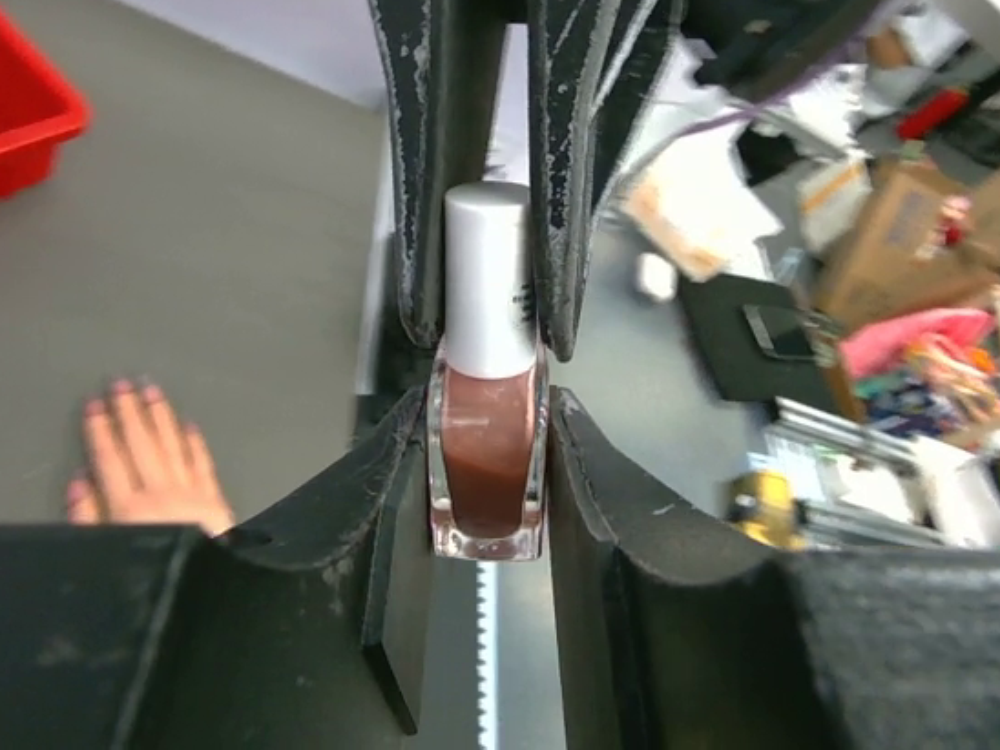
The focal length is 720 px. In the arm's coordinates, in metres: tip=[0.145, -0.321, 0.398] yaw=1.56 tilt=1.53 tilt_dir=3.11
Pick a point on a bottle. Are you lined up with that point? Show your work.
Bottle: at (489, 384)
Where the gripper would land, going straight down: (179, 686)
Error right in the picture ≈ -0.014 m, ignoring height (the point only appears right of the landing spot because of the viewpoint)
Error up in the picture ≈ -0.013 m, ignoring height (the point only appears above the landing spot because of the viewpoint)
Picture right, in the arm's axes = (cos(yaw), sin(yaw)) = (cos(1.56), sin(1.56)) = (0.011, 1.000)
Picture up, in the arm's axes = (-sin(yaw), cos(yaw)) = (-1.000, 0.011)
Move = error right × picture right + error up × picture up = -0.014 × (0.011, 1.000) + (-0.013) × (-1.000, 0.011) = (0.013, -0.014) m
Goal = tip + move = (0.145, -0.321) + (0.013, -0.014) = (0.158, -0.335) m
Length of the move = √(0.013² + (-0.014)²) = 0.019 m
Lined up (within 0.02 m)? 0.019 < 0.02, so yes
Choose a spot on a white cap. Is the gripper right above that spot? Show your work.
White cap: at (489, 320)
Where the gripper would land, going straight down: (179, 686)
Error right in the picture ≈ -0.018 m, ignoring height (the point only appears right of the landing spot because of the viewpoint)
Error up in the picture ≈ -0.006 m, ignoring height (the point only appears above the landing spot because of the viewpoint)
Picture right, in the arm's axes = (cos(yaw), sin(yaw)) = (cos(1.56), sin(1.56)) = (0.011, 1.000)
Picture up, in the arm's axes = (-sin(yaw), cos(yaw)) = (-1.000, 0.011)
Move = error right × picture right + error up × picture up = -0.018 × (0.011, 1.000) + (-0.006) × (-1.000, 0.011) = (0.006, -0.018) m
Goal = tip + move = (0.145, -0.321) + (0.006, -0.018) = (0.151, -0.339) m
Length of the move = √(0.006² + (-0.018)²) = 0.019 m
Lined up (within 0.02 m)? 0.019 < 0.02, so yes
